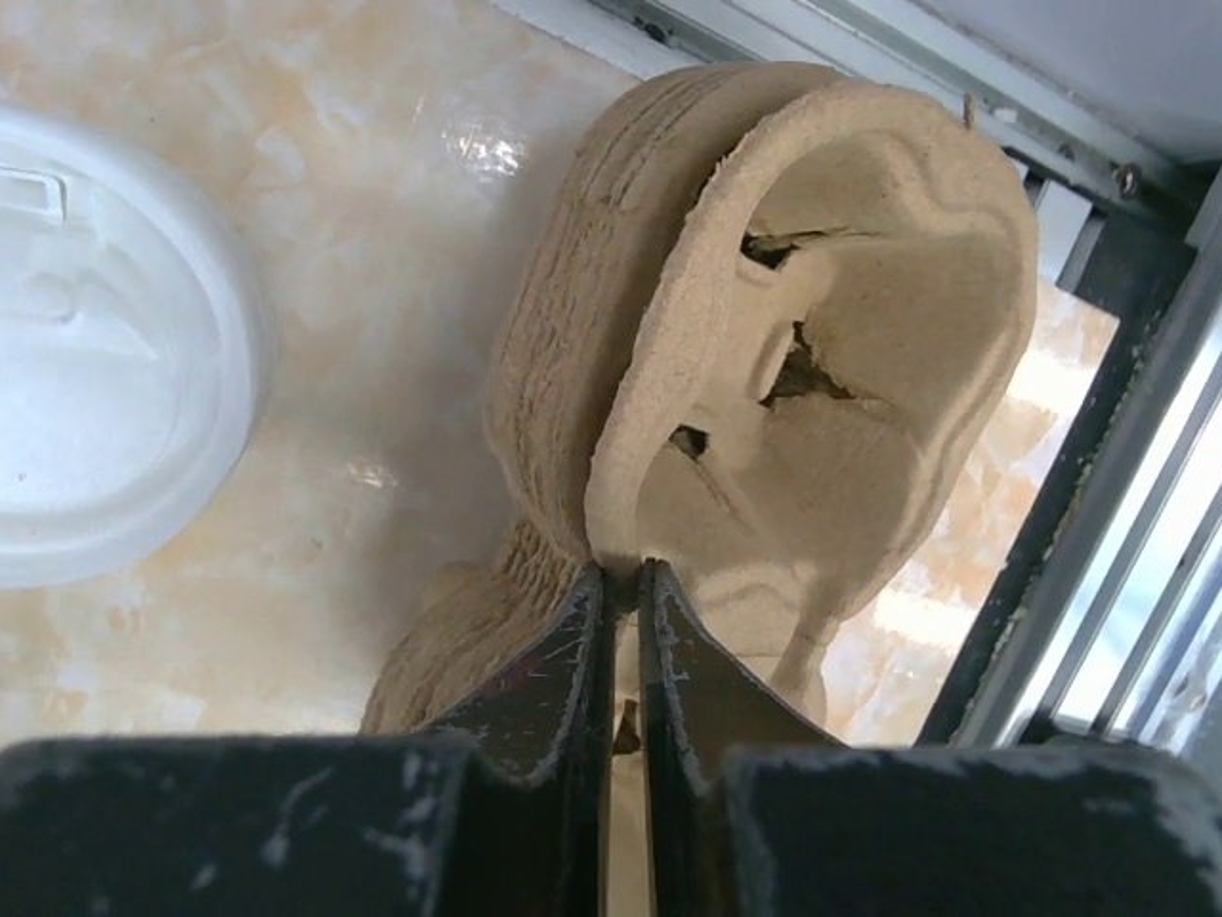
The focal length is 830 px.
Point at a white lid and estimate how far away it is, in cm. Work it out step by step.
Pixel: (60, 342)
Endpoints: (56, 121), (56, 581)
Span in the image = 581 - 121 = 460 px
Actual span ≈ 9.3 cm
Distance from the camera = focal length * actual span / span in the image = 830 * 9.3 / 460 = 16.8 cm
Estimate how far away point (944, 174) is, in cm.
15.4
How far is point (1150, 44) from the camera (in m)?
0.251
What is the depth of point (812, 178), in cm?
16.4
